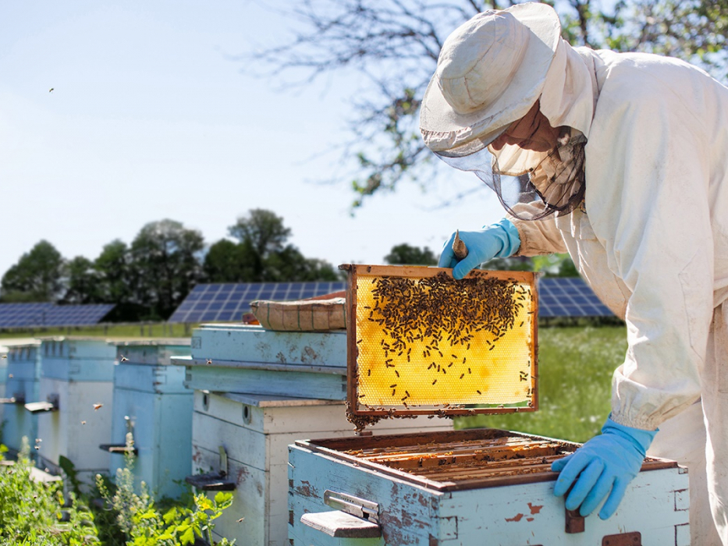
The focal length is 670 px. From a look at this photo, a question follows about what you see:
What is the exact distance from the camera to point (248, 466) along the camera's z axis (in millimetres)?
3155

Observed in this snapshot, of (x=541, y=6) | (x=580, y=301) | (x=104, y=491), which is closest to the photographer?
(x=541, y=6)

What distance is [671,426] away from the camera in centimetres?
261

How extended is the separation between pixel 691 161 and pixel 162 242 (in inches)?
2774

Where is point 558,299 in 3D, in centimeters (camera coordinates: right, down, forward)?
(591, 80, 2035)

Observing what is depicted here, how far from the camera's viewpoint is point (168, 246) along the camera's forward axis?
68631 mm

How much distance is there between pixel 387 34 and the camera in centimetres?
760

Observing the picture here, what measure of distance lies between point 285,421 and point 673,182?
1927 millimetres

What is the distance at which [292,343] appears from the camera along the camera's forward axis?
128 inches

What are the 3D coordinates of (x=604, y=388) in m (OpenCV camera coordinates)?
(3.03, 1.46, 8.41)

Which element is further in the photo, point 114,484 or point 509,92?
point 114,484

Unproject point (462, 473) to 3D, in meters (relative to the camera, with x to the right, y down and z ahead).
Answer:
(0.28, 0.58, 1.94)

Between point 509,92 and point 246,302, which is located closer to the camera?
point 509,92

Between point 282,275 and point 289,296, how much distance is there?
42621 mm

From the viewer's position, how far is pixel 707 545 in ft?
8.69

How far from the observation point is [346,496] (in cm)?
194

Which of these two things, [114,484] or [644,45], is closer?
[114,484]

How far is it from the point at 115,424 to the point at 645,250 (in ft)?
13.2

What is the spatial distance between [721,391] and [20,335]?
127 ft

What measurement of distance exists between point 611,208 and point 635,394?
61 centimetres

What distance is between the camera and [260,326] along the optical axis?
3556 millimetres

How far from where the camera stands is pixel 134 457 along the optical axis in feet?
14.5

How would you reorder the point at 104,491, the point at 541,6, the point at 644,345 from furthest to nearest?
the point at 104,491
the point at 541,6
the point at 644,345
